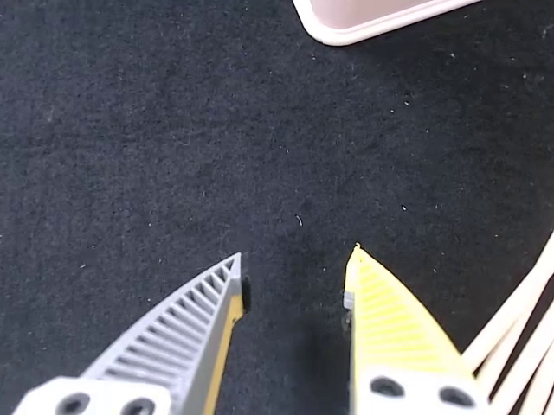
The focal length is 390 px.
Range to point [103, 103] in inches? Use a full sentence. In this image, the depth of point [103, 103] is roughly 7.6 inches.
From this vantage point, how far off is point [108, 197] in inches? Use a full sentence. Point [108, 197] lies at roughly 7.0 inches from the camera.
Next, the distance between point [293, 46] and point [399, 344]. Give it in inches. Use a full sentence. Going straight from point [293, 46] to point [399, 344] covers 6.0 inches.
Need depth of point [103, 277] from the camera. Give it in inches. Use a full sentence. In camera coordinates, point [103, 277] has a depth of 6.6 inches.
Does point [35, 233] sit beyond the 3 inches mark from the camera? yes
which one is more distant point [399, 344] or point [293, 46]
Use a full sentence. In terms of distance to the camera, between point [399, 344] and point [293, 46] the larger belongs to point [293, 46].
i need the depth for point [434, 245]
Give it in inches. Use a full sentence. Point [434, 245] sits 6.2 inches from the camera.
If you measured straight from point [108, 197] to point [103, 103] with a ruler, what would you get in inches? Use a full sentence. The actual distance between point [108, 197] and point [103, 103] is close to 2.0 inches.
